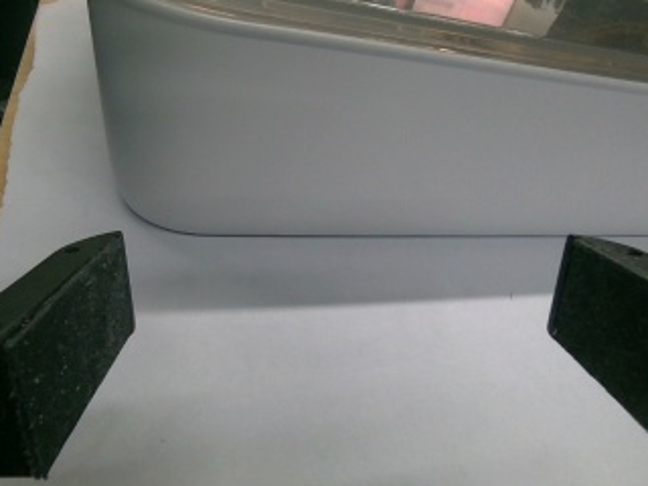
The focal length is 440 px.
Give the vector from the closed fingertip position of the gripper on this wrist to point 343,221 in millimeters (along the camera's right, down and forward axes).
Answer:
(4, -10, 52)

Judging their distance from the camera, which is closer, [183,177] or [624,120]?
[183,177]

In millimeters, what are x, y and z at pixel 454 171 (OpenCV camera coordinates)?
(46, -25, 158)

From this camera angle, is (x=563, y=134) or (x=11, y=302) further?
(x=563, y=134)

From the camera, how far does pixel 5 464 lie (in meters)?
0.059

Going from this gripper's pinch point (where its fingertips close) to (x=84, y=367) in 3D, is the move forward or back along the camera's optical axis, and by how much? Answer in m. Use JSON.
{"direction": "back", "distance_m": 0.039}

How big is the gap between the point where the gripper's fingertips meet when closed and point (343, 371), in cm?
4.2

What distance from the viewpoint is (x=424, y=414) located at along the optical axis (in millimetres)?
130

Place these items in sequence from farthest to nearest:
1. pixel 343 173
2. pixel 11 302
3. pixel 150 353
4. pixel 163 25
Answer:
pixel 343 173 → pixel 150 353 → pixel 163 25 → pixel 11 302

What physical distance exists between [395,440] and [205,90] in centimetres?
10.7

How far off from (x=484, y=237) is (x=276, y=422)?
0.126 metres

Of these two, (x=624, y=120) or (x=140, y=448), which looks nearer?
(x=140, y=448)

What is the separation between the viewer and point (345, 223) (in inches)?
6.49

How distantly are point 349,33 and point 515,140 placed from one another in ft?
0.241

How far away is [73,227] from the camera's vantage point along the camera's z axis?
0.473ft

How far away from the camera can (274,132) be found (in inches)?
4.99

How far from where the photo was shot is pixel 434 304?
0.161 metres

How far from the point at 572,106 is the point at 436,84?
0.171 feet

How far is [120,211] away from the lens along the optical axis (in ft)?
0.509

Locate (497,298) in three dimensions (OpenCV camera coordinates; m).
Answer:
(0.066, 0.021, 0.172)

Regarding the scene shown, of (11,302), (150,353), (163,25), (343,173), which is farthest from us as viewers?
(343,173)

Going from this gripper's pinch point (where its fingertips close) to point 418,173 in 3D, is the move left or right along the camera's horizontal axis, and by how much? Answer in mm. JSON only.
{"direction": "right", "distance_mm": 30}

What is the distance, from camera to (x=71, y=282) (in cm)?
6.9

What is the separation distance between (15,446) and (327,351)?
0.292 ft

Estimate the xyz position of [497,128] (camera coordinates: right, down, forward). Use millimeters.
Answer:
(56, -37, 147)

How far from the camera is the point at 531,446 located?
13.1 centimetres

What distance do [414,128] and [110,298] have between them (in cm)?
10.0
